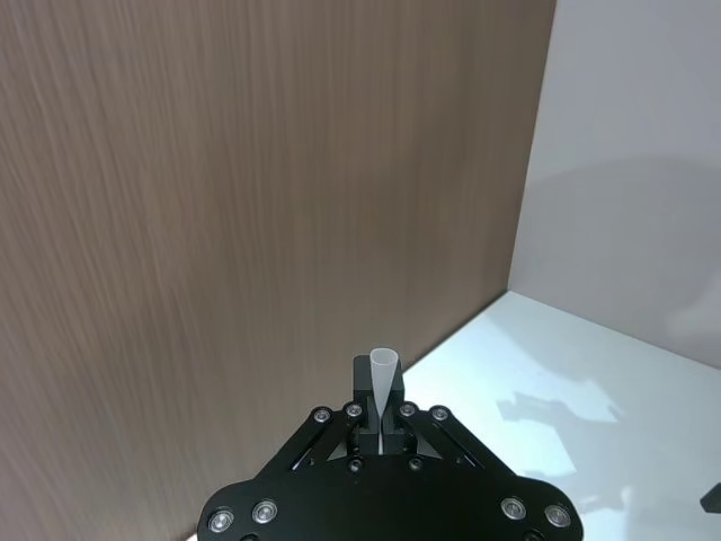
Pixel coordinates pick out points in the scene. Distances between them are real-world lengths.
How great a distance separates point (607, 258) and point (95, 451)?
2.158ft

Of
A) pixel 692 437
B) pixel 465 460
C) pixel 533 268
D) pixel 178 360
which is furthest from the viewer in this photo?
pixel 533 268

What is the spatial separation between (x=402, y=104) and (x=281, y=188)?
0.157 meters

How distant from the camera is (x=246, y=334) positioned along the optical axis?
36.9 cm

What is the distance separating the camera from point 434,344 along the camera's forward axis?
0.643m

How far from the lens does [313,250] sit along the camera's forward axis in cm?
39.7

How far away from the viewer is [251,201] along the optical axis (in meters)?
0.331

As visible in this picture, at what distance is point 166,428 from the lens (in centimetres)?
34.0

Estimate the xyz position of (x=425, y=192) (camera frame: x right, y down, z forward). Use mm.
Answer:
(74, -91, 498)

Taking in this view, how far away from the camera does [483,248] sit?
25.97 inches

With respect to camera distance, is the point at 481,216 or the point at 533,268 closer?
the point at 481,216

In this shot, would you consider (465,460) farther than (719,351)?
No

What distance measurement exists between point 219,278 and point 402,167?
0.223 m

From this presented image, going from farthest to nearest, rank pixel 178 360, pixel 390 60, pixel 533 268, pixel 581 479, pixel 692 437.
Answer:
pixel 533 268
pixel 692 437
pixel 581 479
pixel 390 60
pixel 178 360

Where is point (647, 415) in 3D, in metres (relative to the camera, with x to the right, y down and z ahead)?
(0.344, 0.170, 0.525)

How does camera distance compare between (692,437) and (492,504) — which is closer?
(492,504)

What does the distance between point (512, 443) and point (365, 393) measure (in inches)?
15.57

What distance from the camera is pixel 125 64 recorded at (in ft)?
0.785

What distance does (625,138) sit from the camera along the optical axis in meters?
0.569

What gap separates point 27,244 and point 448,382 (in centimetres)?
47.7

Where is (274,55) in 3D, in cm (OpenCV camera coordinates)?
(-5.9, -15.0, 30.5)

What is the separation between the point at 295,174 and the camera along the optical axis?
0.353 m

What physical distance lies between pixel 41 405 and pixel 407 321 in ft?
1.290
